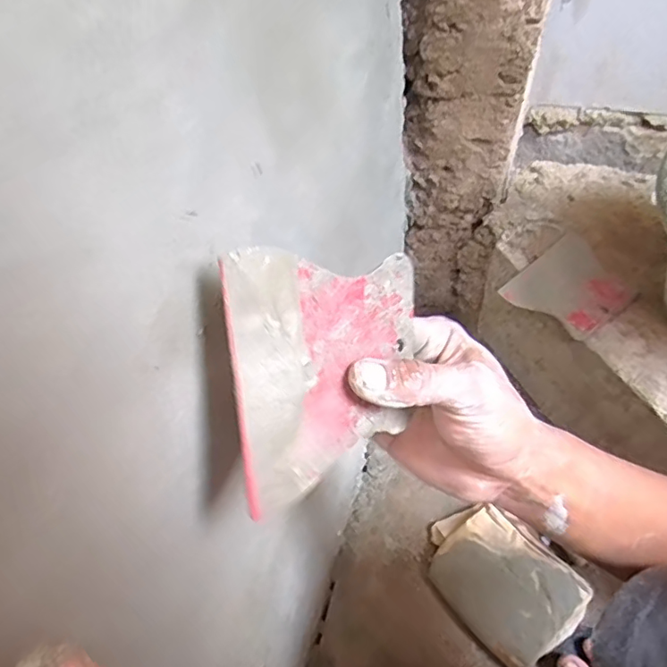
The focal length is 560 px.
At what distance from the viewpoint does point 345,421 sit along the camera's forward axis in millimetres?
285

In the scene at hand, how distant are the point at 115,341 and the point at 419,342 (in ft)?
0.551

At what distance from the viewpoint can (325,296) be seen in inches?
10.31

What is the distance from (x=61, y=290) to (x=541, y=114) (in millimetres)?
807

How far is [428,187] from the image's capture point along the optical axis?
27.00 inches

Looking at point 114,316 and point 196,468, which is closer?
point 114,316

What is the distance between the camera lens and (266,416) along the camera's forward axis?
0.253 meters

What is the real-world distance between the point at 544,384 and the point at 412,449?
0.444 metres

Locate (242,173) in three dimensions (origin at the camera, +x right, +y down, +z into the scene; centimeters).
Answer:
(-4.4, -7.8, 27.4)

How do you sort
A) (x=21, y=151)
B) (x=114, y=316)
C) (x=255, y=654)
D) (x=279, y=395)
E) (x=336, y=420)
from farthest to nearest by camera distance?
(x=255, y=654)
(x=336, y=420)
(x=279, y=395)
(x=114, y=316)
(x=21, y=151)

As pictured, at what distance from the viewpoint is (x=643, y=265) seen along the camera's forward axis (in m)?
0.630

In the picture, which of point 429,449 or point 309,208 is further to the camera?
point 309,208

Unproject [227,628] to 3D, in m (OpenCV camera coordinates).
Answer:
(-0.074, 0.205, 0.390)

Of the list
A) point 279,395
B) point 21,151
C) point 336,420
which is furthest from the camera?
point 336,420

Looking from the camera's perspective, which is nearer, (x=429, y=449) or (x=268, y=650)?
(x=429, y=449)

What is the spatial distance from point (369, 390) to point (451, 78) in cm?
42.2

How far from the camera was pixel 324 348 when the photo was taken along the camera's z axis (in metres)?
0.268

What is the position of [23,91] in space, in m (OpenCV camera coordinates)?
(-0.078, -0.061, 0.142)

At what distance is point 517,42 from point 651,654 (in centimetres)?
50.0

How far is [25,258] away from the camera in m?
0.153

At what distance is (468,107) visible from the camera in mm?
591

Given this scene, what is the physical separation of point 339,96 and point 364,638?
59.7 cm

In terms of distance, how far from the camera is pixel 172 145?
0.686 feet
